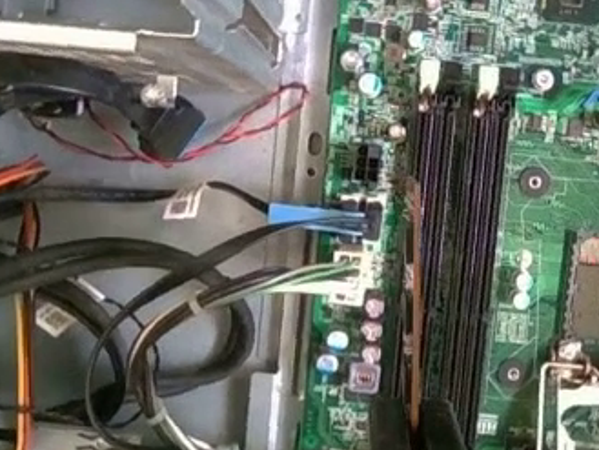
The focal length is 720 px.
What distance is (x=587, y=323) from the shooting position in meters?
0.27

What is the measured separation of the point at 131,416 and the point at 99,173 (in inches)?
3.67

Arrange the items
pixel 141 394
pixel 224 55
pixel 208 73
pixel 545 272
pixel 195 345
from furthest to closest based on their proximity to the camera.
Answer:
pixel 195 345, pixel 545 272, pixel 141 394, pixel 208 73, pixel 224 55

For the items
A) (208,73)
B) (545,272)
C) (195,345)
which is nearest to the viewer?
(208,73)

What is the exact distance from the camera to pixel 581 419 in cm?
27.5

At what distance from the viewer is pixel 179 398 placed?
299 millimetres

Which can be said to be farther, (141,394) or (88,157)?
(88,157)

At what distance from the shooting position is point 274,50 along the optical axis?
24.2cm

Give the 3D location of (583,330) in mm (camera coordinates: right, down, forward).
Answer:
(108, 40, 268)

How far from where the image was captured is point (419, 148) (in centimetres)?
26.4

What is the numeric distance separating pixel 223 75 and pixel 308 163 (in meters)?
0.07

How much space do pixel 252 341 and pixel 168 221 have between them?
0.06m

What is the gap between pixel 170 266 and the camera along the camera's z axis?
0.841 ft

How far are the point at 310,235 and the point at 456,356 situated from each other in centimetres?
7.1

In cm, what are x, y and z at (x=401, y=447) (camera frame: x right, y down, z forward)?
(1.9, 4.1, 13.2)

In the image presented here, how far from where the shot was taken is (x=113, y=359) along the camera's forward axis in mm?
263

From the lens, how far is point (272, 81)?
0.860ft

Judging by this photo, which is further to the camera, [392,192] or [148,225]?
[148,225]

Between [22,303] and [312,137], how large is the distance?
11.8 cm

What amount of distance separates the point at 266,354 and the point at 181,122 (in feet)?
0.34

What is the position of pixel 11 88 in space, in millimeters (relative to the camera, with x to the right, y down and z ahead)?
(-74, -35, 191)

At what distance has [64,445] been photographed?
0.24 meters
